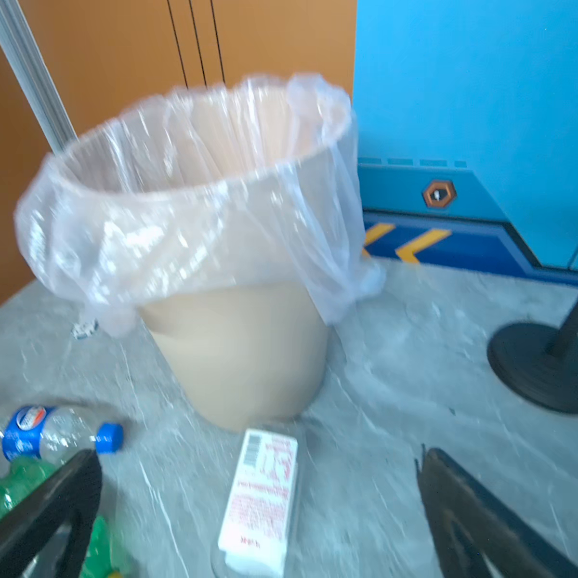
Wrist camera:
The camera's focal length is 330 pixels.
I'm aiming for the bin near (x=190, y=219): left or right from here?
From what I can see, left.
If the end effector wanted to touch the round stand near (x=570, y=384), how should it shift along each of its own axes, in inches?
The gripper should go 13 inches right, 6 inches down and 8 inches forward.
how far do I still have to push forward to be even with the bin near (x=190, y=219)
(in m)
About 0.11 meters along the axis.
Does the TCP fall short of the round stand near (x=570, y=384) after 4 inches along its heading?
yes
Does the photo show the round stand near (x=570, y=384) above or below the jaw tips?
In the photo, the round stand near (x=570, y=384) is above the jaw tips.
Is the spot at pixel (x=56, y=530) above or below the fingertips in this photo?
In the photo, the spot at pixel (x=56, y=530) is below the fingertips.
